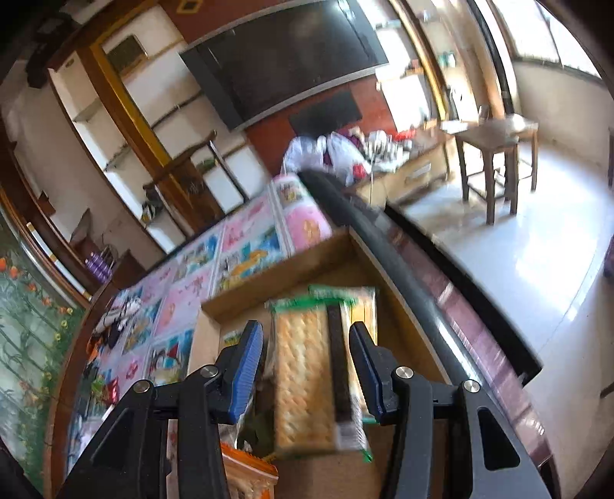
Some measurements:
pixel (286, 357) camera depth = 10.1 centimetres
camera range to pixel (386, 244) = 26.0 centimetres
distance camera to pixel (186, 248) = 58.2 centimetres
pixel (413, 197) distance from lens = 145.8 centimetres
